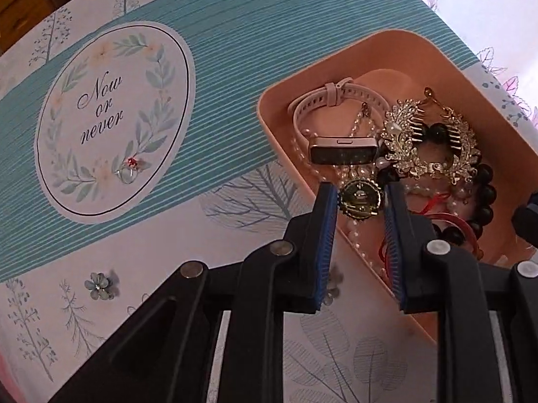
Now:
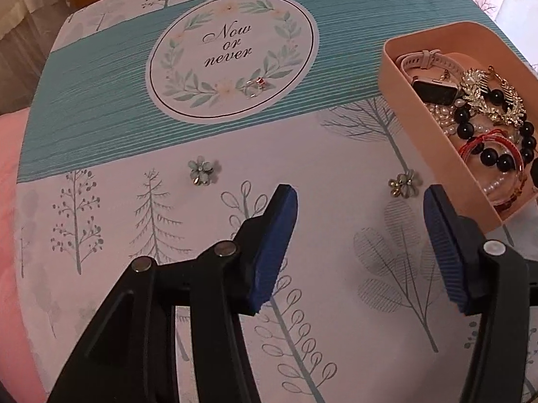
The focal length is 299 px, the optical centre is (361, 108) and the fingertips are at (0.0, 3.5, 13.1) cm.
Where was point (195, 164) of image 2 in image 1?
[92, 283]
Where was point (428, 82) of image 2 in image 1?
[332, 145]
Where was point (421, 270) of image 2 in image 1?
[356, 375]
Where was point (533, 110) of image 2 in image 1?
[492, 148]
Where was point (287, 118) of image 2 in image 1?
[170, 209]
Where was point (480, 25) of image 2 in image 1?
[408, 32]
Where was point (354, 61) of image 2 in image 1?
[240, 110]
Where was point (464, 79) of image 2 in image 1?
[386, 127]
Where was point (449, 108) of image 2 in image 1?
[369, 167]
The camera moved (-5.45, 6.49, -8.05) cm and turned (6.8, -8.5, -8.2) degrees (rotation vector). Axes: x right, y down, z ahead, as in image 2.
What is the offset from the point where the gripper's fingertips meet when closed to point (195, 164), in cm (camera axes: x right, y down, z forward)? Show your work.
Match in image 1: (92, 283)
Lens distortion: too large to triangulate
Depth by eye ≈ 21.8 cm
Right of the camera ≈ -13.7 cm
Down from the camera ≈ 4.7 cm
From the fingertips = (right, down, depth) - fingertips = (-13.7, 4.7, 21.8) - (0.0, 3.5, 13.1) = (-13.7, 1.2, 8.7) cm
Would the fingertips close on that exact spot? no
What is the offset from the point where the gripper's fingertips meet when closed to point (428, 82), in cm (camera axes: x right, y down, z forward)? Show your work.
Match in image 1: (332, 145)
Lens distortion: small
Corrected for the turn = (332, 145) rotated by (-6.8, 8.5, 8.2) degrees = (369, 180)
Disparity in y = 180 - 82 = 98 px
Pixels from centre = 180 - 108 = 72 px
Depth = (focal length * move down - pixels from centre * move ahead) / disparity = (299 * 6.49 - 72 * (-8.05)) / 98 = (1940.51 - (-579.6)) / 98 = 2520.11 / 98 = 25.7 cm
Right of the camera ≈ 5.9 cm
Down from the camera ≈ -2.3 cm
From the fingertips = (right, down, depth) - fingertips = (5.9, -2.3, 25.7) - (0.0, 3.5, 13.1) = (5.9, -5.8, 12.6) cm
Would the fingertips close on that exact spot? no
